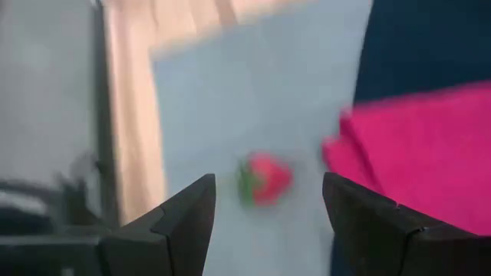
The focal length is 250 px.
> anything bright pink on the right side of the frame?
Yes, there's a bright pink item on the right.
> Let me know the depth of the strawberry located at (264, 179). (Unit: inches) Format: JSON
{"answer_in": 7.1}
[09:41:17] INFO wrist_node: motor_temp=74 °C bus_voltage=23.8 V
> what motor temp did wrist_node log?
74 °C
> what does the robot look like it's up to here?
It looks like the open gripper is moving in to pick up a small object.
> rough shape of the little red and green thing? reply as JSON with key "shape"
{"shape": "roundish"}
